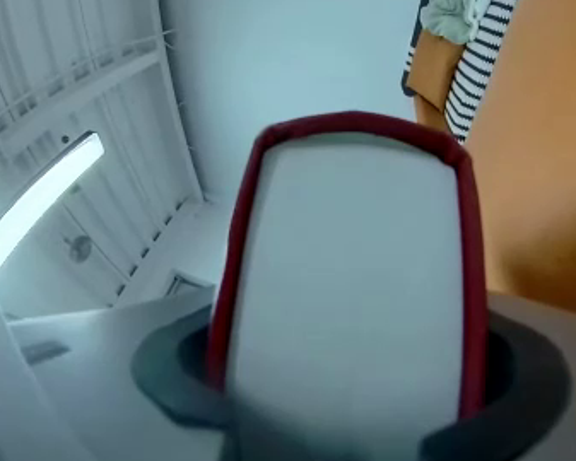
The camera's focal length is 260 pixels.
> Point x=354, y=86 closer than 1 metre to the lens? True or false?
False.
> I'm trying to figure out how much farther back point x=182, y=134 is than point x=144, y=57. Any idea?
Roughly 0.83 metres.
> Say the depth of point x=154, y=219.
Roughly 2.90 metres.
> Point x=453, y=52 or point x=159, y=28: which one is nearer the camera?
Point x=453, y=52.
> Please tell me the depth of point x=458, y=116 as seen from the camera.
Roughly 1.05 metres.
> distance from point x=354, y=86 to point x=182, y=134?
Roughly 1.80 metres.
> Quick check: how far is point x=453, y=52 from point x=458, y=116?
Roughly 0.37 metres.
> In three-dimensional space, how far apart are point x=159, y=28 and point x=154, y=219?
Roughly 1.93 metres.
